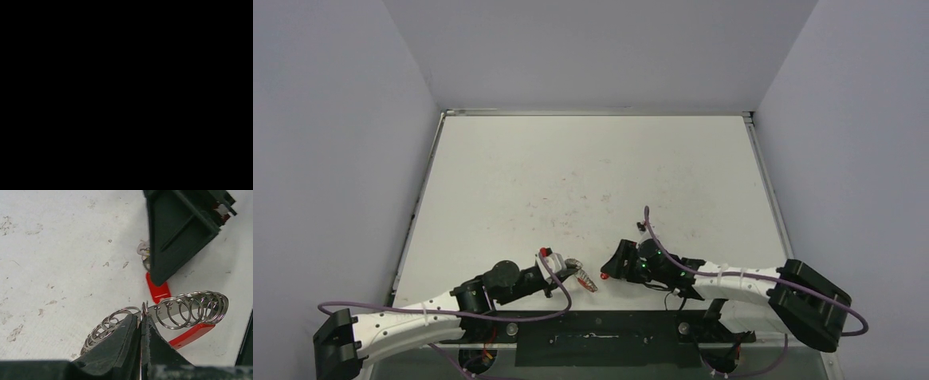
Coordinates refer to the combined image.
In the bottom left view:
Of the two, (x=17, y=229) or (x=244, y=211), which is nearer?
(x=244, y=211)

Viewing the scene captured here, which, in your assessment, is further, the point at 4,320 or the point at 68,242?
the point at 68,242

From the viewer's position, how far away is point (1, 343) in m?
0.272

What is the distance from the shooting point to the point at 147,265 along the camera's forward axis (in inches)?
11.66

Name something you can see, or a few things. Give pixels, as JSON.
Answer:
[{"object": "red sleeve", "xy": [189, 335]}, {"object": "keyring", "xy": [193, 308]}]

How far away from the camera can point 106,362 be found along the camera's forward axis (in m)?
0.076

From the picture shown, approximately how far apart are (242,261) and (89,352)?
0.253 meters

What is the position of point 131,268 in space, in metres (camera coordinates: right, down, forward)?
(0.007, -0.020, 0.298)

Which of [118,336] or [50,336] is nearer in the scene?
[118,336]

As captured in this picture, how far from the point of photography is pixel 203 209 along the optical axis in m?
0.187

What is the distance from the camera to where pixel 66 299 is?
0.288m

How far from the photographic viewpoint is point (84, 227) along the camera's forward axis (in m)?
0.342

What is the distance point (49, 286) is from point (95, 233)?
0.094 m

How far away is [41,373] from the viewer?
0.033 meters

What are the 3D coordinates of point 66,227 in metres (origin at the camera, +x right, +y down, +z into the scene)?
(-0.082, -0.080, 0.346)

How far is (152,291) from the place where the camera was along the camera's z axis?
10.77 inches

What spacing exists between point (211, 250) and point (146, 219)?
101 mm

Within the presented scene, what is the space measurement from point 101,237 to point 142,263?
72 millimetres
